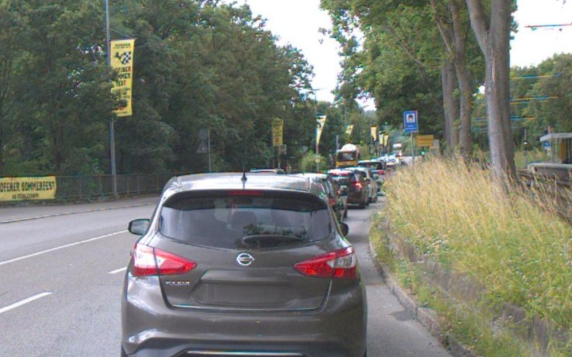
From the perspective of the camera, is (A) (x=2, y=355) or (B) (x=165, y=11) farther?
(B) (x=165, y=11)

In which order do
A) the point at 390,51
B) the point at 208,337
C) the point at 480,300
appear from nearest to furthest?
the point at 208,337 → the point at 480,300 → the point at 390,51

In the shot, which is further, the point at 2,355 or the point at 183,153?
the point at 183,153

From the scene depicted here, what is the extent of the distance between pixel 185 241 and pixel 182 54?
6150cm

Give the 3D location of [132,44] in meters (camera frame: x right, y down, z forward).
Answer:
(-7.52, -6.28, 55.12)

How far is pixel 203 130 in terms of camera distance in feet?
216

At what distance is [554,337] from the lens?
29.0 feet

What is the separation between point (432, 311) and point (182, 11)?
211 feet

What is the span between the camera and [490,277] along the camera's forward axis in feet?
36.4

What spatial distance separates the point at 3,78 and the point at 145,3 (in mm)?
13367

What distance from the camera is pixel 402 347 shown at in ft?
33.8

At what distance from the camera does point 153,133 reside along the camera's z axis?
59956mm

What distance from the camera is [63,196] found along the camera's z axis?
1933 inches

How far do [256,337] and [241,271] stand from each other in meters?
0.44

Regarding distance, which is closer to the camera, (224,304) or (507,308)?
(224,304)

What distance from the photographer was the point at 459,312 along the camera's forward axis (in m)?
10.2

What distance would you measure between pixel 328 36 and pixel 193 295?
37.4m

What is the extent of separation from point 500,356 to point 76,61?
44.5m

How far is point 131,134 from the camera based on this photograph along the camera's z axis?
60.9 metres

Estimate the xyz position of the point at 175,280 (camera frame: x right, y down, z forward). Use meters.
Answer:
(-0.75, 0.66, 7.59)

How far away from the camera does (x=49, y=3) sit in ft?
168

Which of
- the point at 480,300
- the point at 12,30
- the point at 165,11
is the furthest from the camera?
the point at 165,11

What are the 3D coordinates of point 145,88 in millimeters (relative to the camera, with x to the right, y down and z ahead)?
(-8319, -5119, 66457)
